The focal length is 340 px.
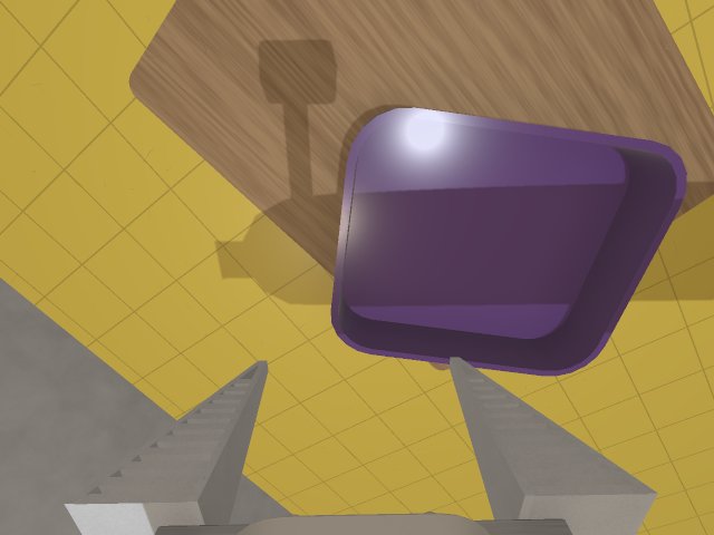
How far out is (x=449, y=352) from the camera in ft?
0.85

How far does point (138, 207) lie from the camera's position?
0.840 feet

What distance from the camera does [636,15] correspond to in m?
0.20

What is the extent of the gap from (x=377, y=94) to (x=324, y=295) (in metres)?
0.15

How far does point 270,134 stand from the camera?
230 millimetres

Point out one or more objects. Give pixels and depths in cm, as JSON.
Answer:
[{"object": "tray", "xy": [495, 239], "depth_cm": 25.2}]

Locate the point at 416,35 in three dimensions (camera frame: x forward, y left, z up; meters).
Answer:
(0.203, -0.036, 0.140)

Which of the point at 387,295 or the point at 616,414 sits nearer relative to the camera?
the point at 387,295

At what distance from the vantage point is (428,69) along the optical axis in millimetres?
210

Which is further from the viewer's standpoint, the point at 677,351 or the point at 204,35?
the point at 677,351

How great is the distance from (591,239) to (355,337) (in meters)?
0.19

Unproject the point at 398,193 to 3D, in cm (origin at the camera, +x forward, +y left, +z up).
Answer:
(24.0, -3.0, 5.3)

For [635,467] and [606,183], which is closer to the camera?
[606,183]

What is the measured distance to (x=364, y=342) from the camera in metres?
0.25

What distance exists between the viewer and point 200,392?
1.095 ft

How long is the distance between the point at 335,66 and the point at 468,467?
39.7 centimetres

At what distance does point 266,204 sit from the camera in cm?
25.1

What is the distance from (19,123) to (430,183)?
0.943 feet
